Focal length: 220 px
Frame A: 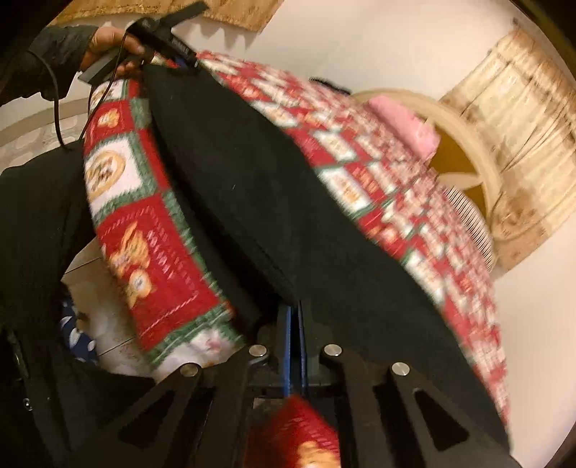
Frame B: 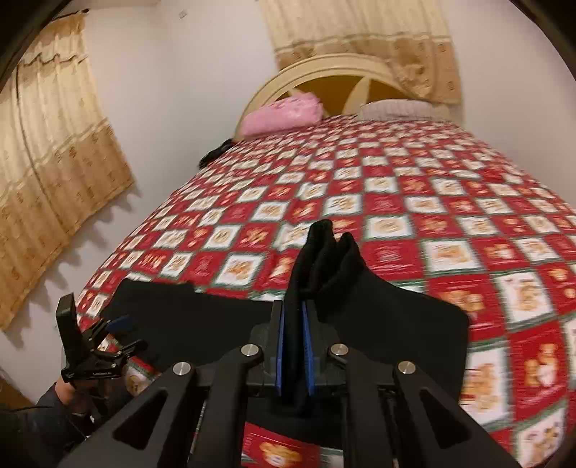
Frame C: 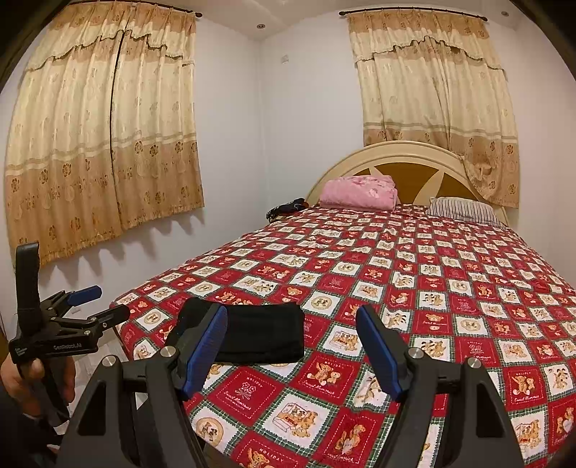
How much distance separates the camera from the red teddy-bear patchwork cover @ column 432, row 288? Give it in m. 0.502 metres
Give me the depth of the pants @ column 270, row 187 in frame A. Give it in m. 0.188 metres
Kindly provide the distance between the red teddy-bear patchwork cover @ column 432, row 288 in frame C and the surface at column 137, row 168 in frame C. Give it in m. 1.595 metres
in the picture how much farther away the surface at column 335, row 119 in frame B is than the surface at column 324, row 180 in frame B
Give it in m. 0.789 metres
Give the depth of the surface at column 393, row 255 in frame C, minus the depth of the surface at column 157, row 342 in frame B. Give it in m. 0.454 metres
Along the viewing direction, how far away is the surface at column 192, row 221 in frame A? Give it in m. 0.149 metres
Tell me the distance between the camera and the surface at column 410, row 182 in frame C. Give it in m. 1.576 metres
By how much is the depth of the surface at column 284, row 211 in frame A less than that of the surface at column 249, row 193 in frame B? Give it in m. 0.464 metres
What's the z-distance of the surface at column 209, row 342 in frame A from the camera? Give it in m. 0.121 metres
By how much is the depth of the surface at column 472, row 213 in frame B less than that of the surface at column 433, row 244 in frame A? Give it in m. 0.070 metres
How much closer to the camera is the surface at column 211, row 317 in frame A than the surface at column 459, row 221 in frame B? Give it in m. 0.192 metres
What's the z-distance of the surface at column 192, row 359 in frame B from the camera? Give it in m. 0.251 metres
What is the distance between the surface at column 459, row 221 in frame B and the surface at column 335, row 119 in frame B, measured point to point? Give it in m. 1.392 metres
